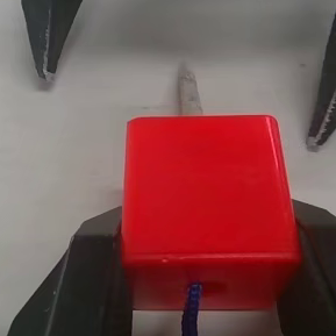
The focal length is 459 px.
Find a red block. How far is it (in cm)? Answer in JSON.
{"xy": [208, 194], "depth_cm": 7.8}
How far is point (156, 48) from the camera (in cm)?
14.4
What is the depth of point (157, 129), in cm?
8.7
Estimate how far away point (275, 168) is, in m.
0.080
